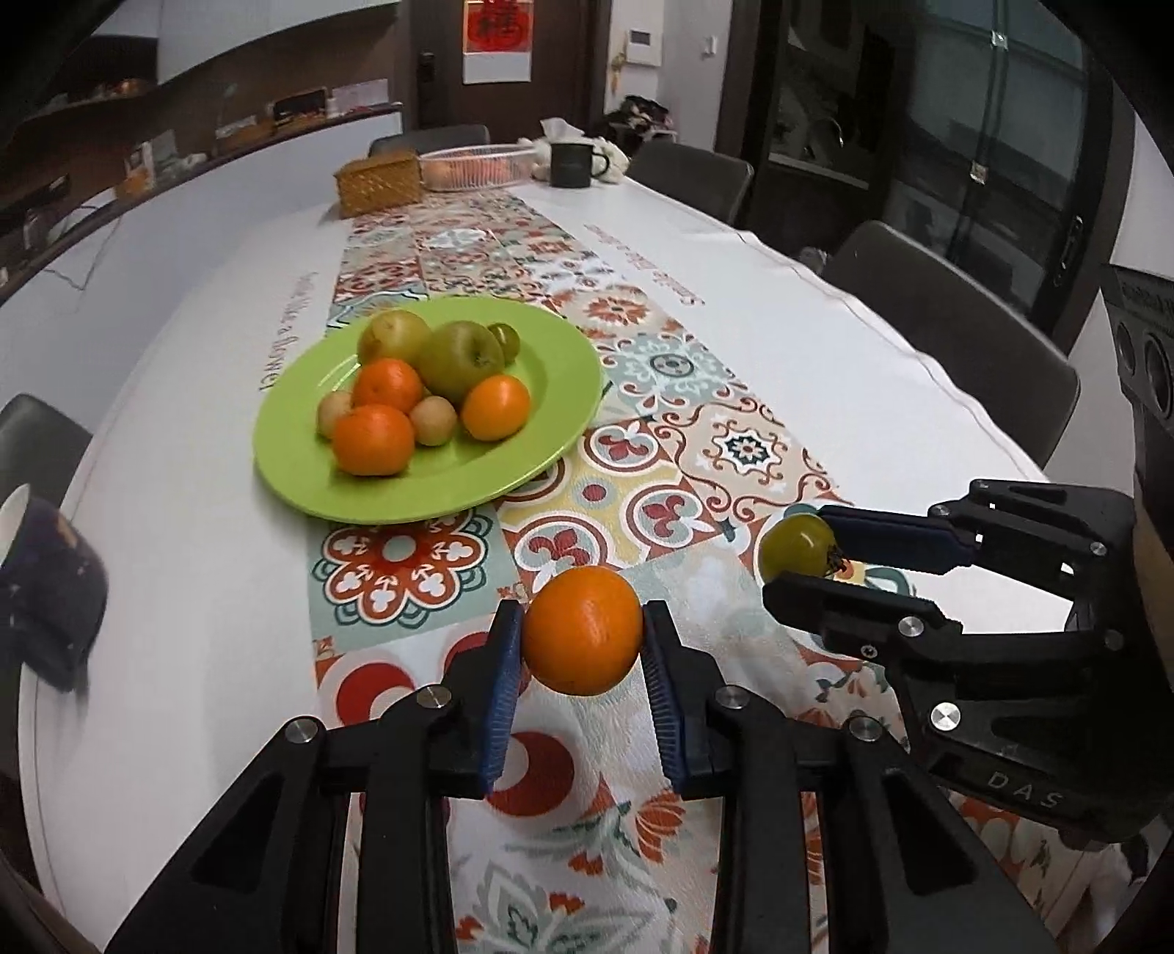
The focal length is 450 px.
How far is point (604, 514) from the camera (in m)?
0.220
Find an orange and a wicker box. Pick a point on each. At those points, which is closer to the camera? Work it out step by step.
Orange: pixel (585, 621), depth ≈ 10.8 cm
Wicker box: pixel (373, 183), depth ≈ 60.2 cm
Depths: 10.8 < 60.2
Closer to the camera: orange
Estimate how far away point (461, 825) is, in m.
0.126
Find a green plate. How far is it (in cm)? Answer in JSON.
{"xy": [458, 475], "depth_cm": 21.2}
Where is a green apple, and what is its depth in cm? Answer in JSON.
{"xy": [462, 352], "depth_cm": 22.8}
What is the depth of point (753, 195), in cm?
157.0
